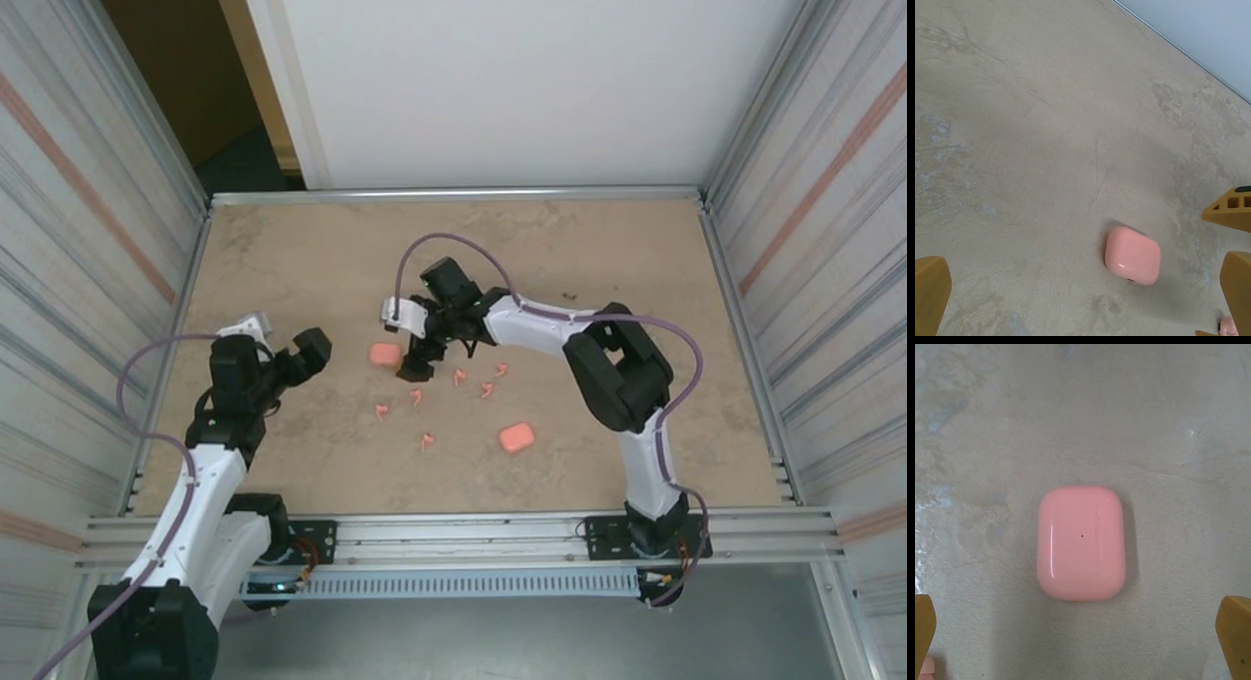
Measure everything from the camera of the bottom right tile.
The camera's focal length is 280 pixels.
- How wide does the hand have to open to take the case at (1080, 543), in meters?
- Approx. 0.043m
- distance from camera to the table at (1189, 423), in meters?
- Approx. 0.188m
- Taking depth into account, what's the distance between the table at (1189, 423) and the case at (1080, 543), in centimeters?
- Approx. 11.7cm
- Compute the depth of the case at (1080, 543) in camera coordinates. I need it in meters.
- Approx. 0.138m
